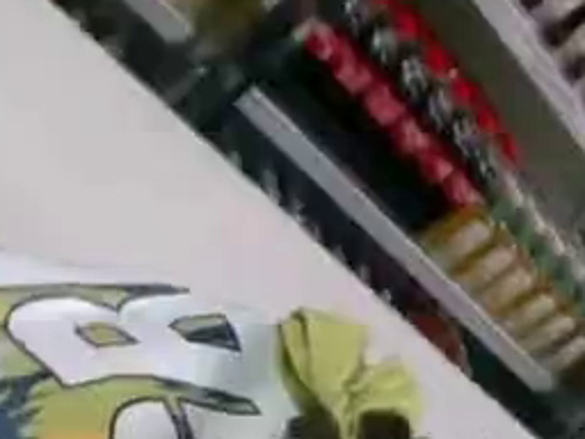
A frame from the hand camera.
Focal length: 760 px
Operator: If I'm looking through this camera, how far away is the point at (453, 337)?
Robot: 157.4 centimetres
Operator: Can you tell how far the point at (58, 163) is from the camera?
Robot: 39.1 centimetres
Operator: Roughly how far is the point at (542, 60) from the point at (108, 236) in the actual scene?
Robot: 94.0 centimetres
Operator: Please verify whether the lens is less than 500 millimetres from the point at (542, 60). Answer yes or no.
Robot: no
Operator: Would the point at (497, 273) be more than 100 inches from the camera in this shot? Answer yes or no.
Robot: no
